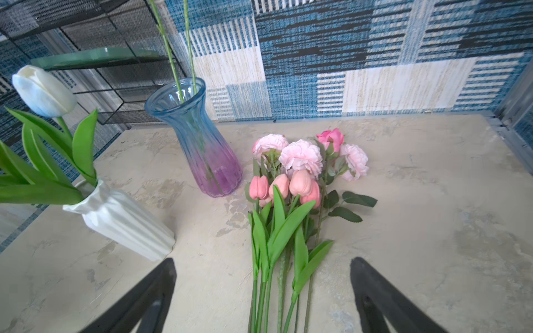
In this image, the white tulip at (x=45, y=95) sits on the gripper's left.
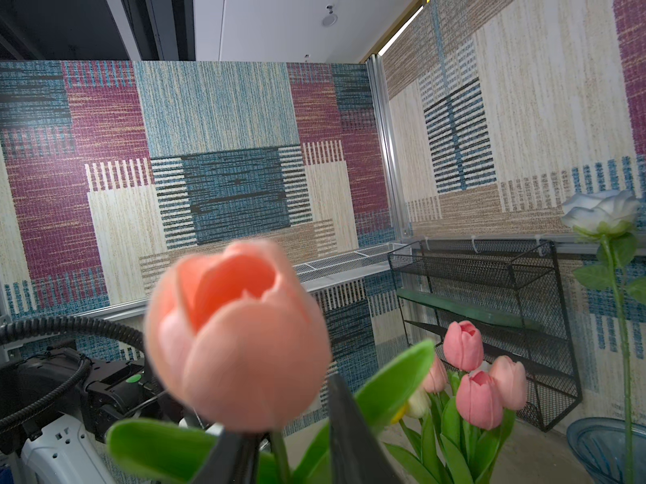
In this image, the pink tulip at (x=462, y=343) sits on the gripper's right.
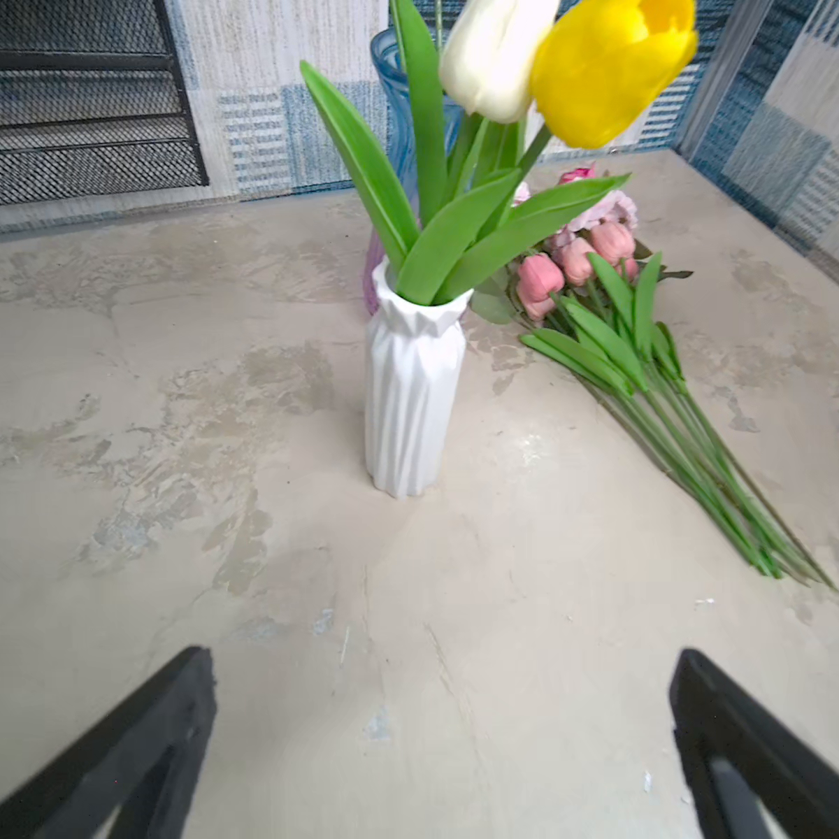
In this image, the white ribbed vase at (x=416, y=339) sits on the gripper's left.
